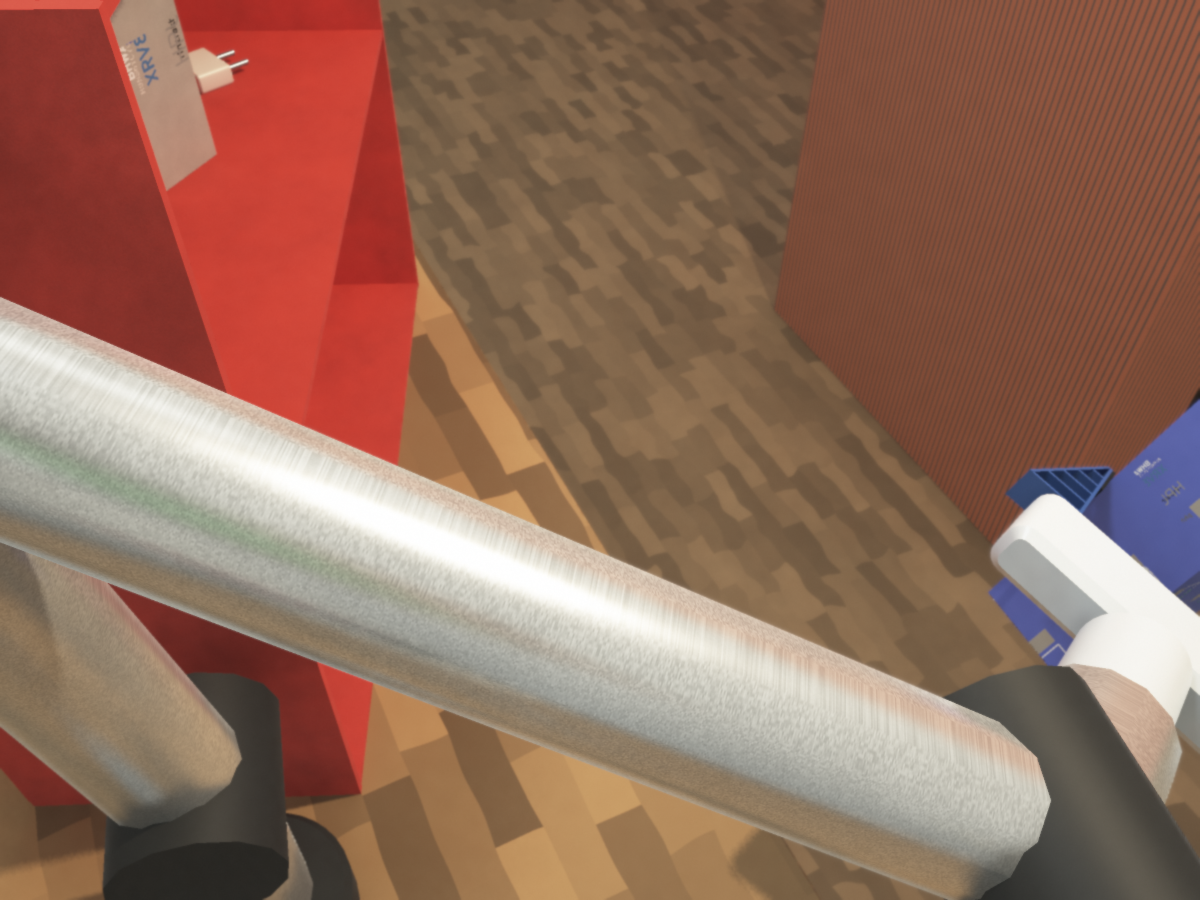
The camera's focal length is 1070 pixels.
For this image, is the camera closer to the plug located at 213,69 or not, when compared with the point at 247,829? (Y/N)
N

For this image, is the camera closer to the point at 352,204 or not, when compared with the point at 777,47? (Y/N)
Y

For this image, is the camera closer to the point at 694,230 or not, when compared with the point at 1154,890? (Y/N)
N

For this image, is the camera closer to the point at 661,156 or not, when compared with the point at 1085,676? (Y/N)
N

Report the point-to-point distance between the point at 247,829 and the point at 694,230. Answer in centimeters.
224.5cm

